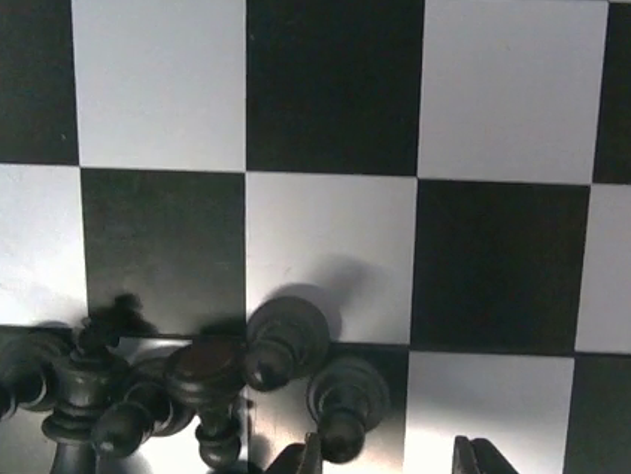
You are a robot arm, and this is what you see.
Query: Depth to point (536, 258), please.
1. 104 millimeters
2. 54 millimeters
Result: 1
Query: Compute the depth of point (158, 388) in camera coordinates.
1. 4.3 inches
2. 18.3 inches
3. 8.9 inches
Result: 1
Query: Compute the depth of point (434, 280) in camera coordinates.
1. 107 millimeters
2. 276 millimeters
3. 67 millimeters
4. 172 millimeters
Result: 1
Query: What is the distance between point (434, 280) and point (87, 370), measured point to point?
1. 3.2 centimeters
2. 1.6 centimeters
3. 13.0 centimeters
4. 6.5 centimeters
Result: 4
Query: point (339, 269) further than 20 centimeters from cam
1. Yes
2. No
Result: 2
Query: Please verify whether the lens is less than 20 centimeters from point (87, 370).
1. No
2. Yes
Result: 2
